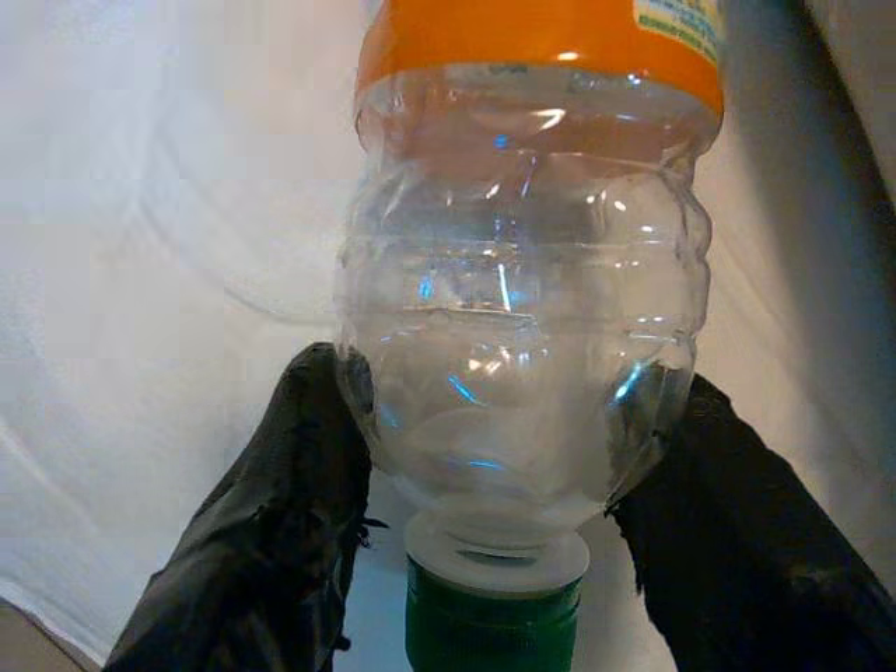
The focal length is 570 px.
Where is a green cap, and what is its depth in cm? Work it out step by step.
Position in the image: (462, 629)
Opposite edges: (407, 614), (576, 626)
Size in pixels = √((576 - 407)² + (626 - 614)²) = 169 px
Actual size ≈ 2.5 cm
Distance from the camera = focal length × actual size / size in pixels = 570 × 2.5 / 169 = 8.4 cm
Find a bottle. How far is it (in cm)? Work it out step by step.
Position in the image: (524, 273)
Opposite edges: (342, 318), (694, 346)
Size in pixels = √((694 - 342)² + (346 - 318)²) = 353 px
Actual size ≈ 4.8 cm
Distance from the camera = focal length × actual size / size in pixels = 570 × 4.8 / 353 = 7.8 cm
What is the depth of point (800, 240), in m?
0.13
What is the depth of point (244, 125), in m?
0.13
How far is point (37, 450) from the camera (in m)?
0.13
